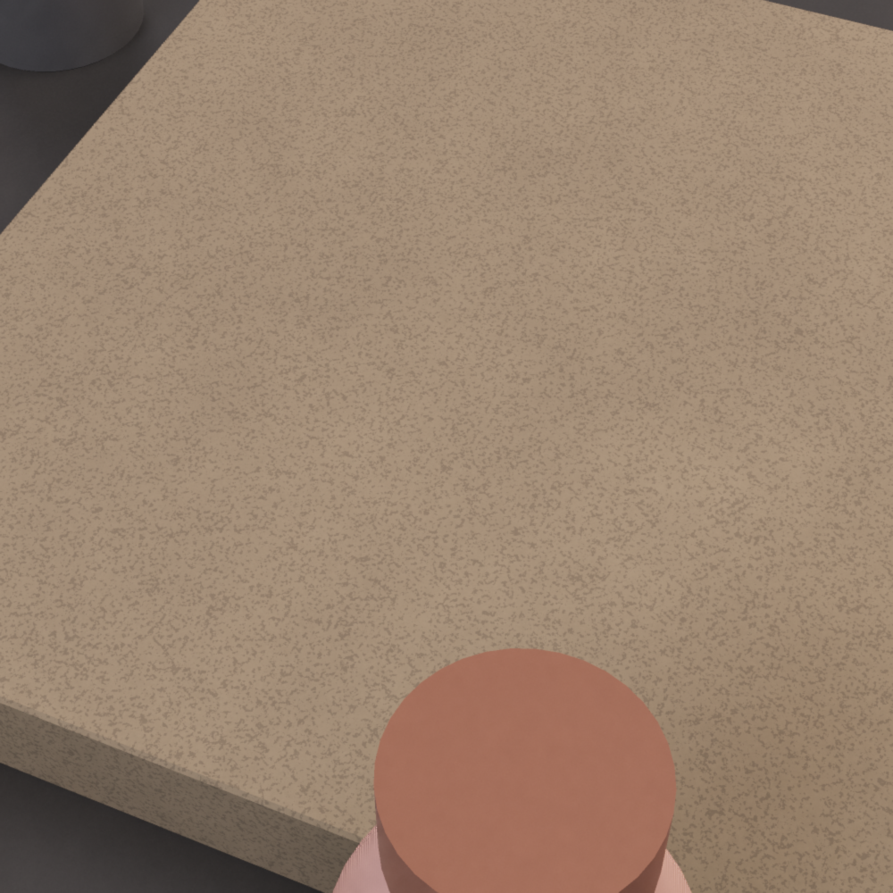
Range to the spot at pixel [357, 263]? about 36.3 centimeters
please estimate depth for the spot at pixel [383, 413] about 33.6 centimeters
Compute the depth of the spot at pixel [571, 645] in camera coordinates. about 30.1 centimeters
